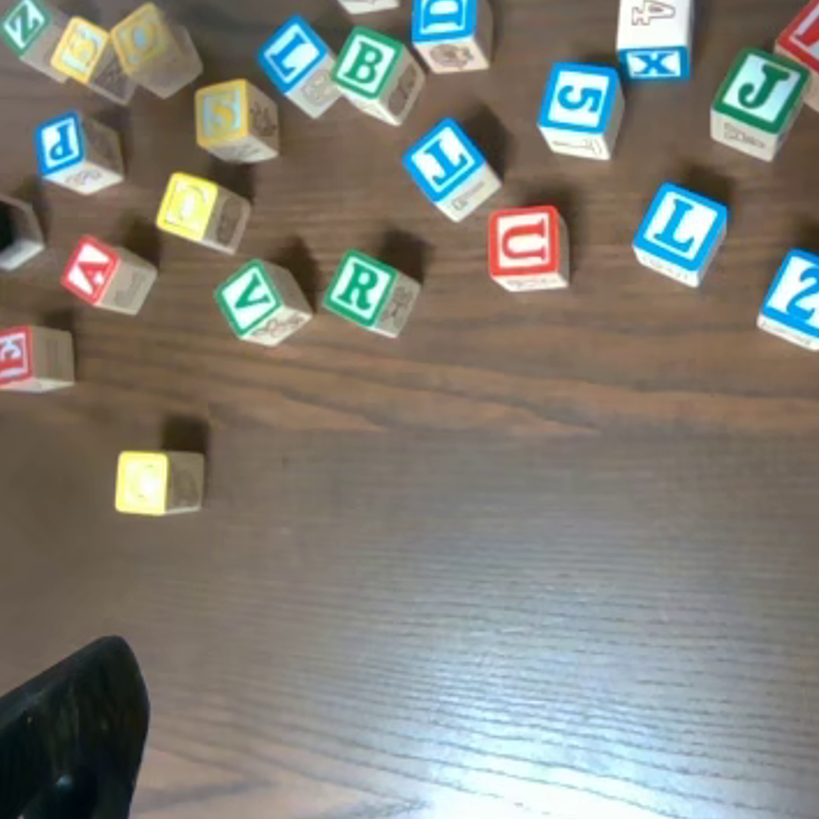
Judging by the image, how wide do you think the green block at pixel x=760, y=96 is? Use centimeters.
=> about 3.1 cm
